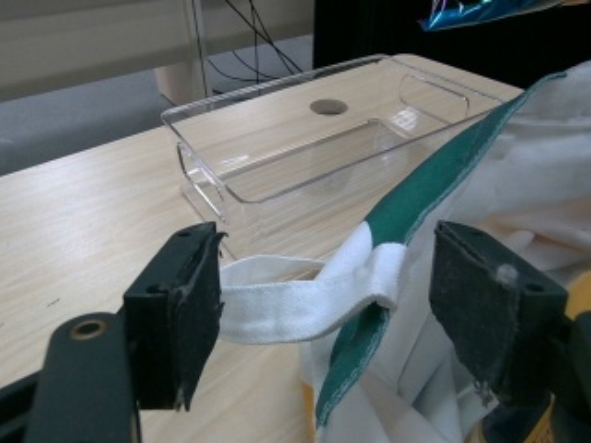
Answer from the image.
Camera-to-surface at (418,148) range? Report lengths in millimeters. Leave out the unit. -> 317
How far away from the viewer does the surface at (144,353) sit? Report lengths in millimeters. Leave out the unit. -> 69
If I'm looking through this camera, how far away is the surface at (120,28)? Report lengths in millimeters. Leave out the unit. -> 1356
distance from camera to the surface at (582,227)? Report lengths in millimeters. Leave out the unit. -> 275
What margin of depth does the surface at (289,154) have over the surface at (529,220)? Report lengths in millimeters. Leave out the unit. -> 161
